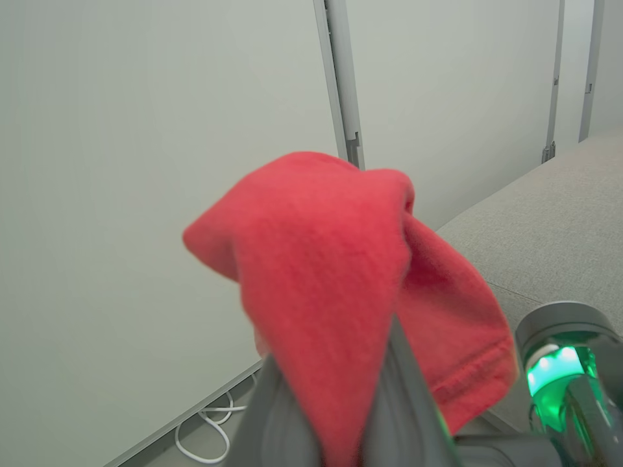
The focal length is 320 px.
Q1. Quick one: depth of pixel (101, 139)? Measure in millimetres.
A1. 483

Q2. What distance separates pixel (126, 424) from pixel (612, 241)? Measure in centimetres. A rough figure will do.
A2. 87

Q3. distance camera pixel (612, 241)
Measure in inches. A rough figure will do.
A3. 15

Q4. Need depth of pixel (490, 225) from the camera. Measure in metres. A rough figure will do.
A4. 0.52

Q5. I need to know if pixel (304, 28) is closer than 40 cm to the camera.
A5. no

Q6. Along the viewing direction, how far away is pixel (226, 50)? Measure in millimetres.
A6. 534

